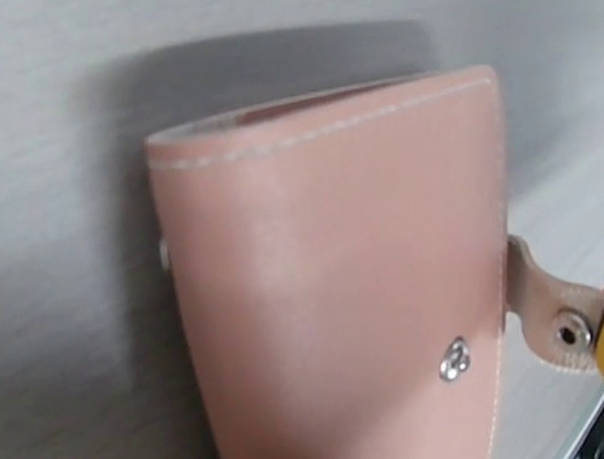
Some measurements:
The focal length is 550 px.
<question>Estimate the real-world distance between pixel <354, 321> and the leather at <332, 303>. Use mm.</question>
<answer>The distance separating pixel <354, 321> and the leather at <332, 303> is roughly 6 millimetres.</answer>
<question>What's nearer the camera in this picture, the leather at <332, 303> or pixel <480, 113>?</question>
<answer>Of the leather at <332, 303> and pixel <480, 113>, the one in front from the camera's view is the leather at <332, 303>.</answer>
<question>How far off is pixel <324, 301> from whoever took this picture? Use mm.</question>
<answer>Along the camera's viewing axis, pixel <324, 301> is 72 millimetres out.</answer>
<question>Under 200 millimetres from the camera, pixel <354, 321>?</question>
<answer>yes</answer>
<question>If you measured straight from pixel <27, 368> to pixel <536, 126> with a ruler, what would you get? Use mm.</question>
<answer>A string stretched from pixel <27, 368> to pixel <536, 126> would measure 156 millimetres.</answer>
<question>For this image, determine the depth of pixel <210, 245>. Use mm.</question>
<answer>Measured from the camera, pixel <210, 245> is 63 millimetres away.</answer>
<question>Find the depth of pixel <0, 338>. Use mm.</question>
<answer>The distance from the camera to pixel <0, 338> is 62 millimetres.</answer>
